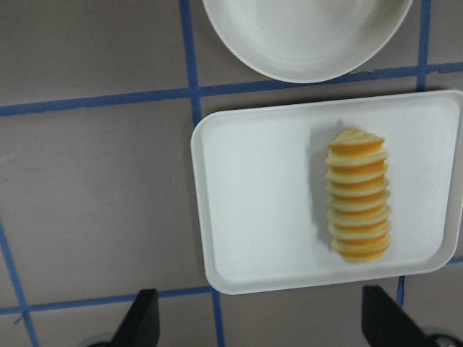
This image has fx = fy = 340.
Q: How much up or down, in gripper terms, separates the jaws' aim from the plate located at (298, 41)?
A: 6.6 in up
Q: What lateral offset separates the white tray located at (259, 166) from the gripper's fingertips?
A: 0.7 in to the right
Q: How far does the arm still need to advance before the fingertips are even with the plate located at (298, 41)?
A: 7.5 in
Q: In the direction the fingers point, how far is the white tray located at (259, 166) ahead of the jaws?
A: 8.6 in
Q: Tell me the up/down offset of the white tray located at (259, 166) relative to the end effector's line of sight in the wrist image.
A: 1.6 in up
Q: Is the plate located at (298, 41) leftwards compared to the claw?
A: nope
